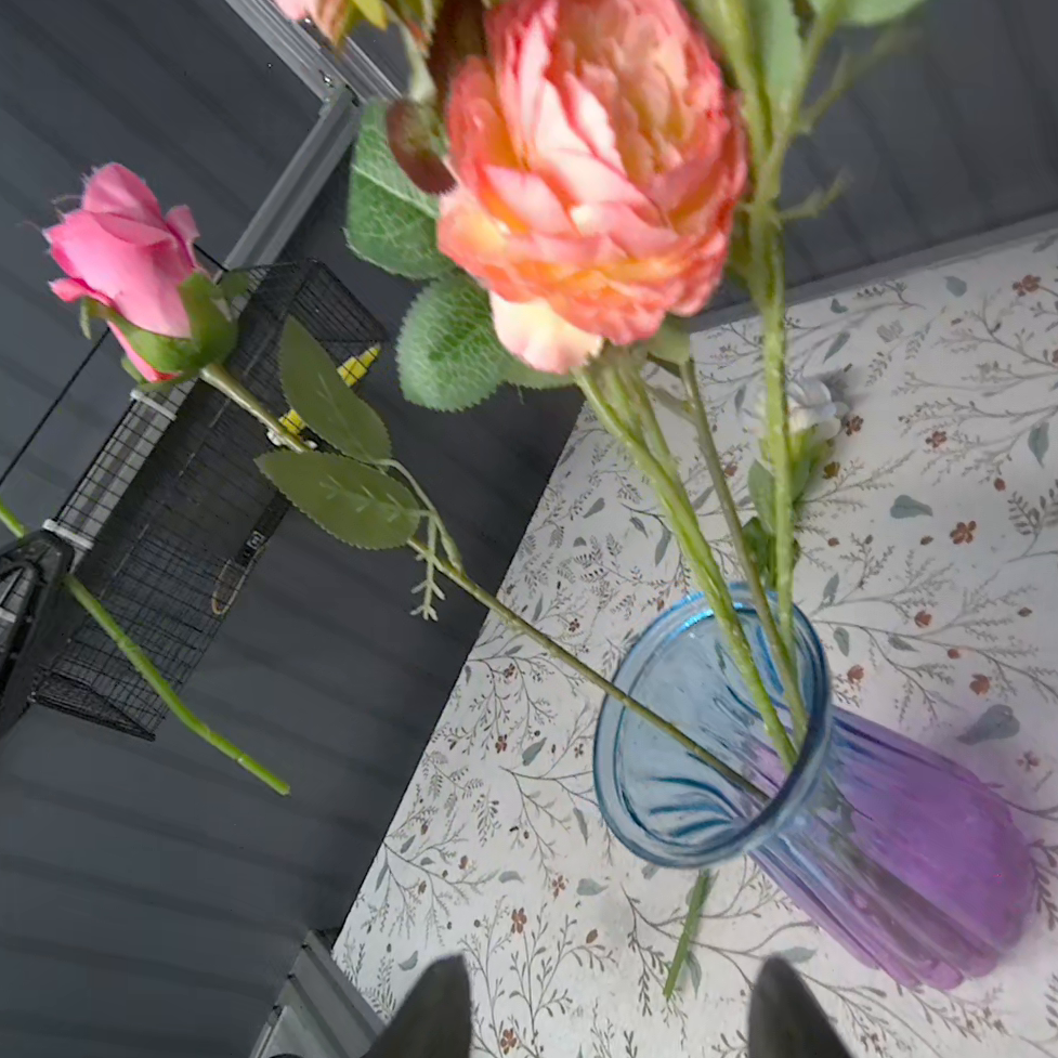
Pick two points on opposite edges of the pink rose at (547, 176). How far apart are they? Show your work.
Physical span ~ 6.3 cm
Opposite edges: (439, 222), (729, 99)
Span in pixels = sqrt((729 - 439)**2 + (222 - 99)**2) = 315 px
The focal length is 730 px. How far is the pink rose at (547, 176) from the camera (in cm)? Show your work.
Depth = focal length * physical span / span in pixels = 730 * 6.3 / 315 = 14.6 cm
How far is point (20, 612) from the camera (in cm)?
30.3
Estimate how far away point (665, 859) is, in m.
0.242
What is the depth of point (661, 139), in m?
0.145
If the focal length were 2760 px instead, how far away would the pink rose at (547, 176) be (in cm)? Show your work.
Depth = focal length * physical span / span in pixels = 2760 * 6.3 / 315 = 55.2 cm
